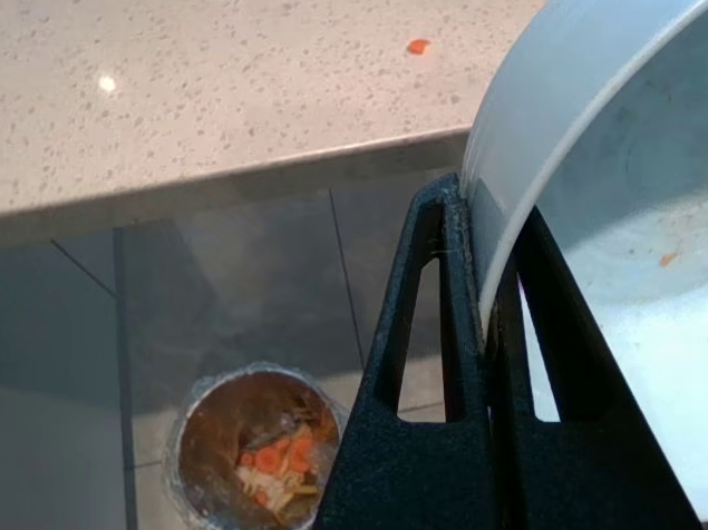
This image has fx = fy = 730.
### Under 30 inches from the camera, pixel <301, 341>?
no

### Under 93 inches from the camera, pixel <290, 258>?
yes

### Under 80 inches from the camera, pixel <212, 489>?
yes

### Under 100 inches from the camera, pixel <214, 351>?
yes

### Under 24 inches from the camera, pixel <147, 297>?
no

